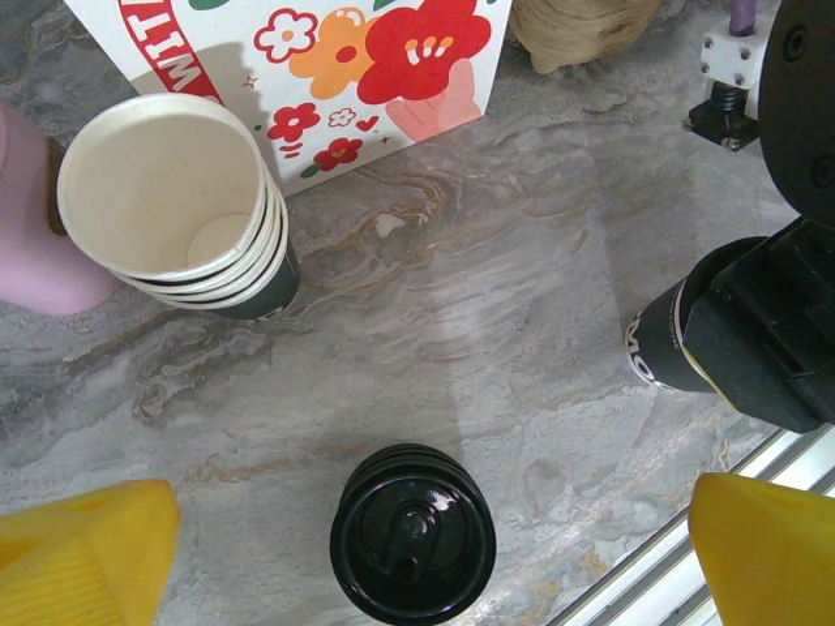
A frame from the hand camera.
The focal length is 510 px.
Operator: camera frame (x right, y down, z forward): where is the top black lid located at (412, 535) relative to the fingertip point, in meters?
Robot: [-0.008, 0.091, 0.198]
